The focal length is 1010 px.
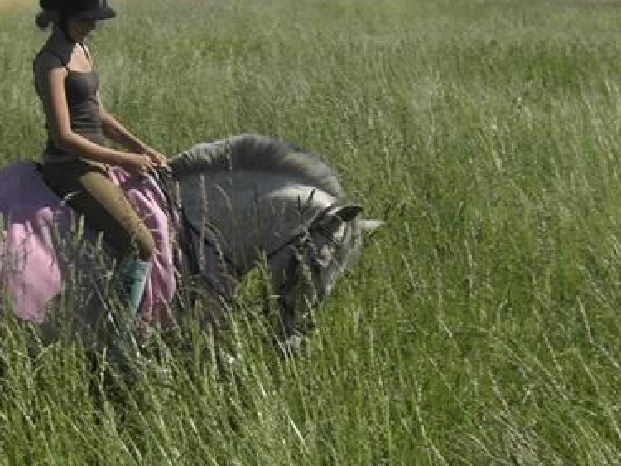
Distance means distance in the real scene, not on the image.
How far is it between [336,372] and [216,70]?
6379mm

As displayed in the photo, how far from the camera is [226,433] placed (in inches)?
102

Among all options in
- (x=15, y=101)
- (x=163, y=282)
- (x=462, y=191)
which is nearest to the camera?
(x=163, y=282)

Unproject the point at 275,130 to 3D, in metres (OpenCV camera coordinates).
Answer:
(-0.21, -0.61, 6.10)

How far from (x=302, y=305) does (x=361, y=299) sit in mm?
270

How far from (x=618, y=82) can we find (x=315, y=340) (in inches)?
259

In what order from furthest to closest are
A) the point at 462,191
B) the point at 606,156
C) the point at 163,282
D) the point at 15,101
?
the point at 15,101
the point at 606,156
the point at 462,191
the point at 163,282

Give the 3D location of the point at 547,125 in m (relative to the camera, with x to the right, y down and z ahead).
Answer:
(1.48, -0.67, 6.49)

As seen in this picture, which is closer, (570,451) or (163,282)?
(570,451)

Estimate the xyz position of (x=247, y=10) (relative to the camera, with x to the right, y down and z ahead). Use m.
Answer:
(-1.12, -3.92, 18.03)

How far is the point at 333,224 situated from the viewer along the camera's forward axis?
11.1 ft

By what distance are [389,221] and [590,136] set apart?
2206mm

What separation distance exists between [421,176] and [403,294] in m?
1.51

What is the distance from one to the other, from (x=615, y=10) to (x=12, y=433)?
72.0 feet

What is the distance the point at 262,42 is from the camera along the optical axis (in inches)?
476

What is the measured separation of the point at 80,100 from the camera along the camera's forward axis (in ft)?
11.7

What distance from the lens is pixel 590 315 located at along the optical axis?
3.32 metres

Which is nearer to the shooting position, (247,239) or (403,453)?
(403,453)

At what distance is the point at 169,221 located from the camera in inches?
138

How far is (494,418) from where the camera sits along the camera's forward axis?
2.45 metres

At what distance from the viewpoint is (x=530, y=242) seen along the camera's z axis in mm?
4013

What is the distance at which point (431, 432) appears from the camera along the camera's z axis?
2.65 m

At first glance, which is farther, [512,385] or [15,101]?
[15,101]
